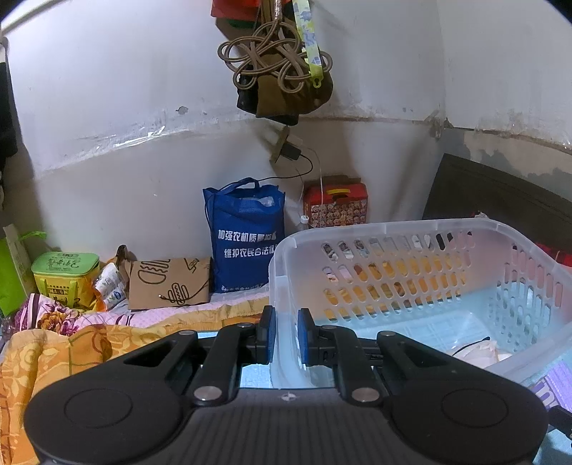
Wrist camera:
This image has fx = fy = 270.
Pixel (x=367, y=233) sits 26.1 cm from the camera.
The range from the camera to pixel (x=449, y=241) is 26.8 cm.
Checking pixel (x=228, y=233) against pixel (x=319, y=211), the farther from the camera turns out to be pixel (x=319, y=211).
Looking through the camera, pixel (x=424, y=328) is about 28.7 cm away.
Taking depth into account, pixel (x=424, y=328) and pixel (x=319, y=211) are 79.7 cm apart.
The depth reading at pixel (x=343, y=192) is 104.8 cm.
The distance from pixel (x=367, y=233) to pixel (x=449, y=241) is 10.8 cm.
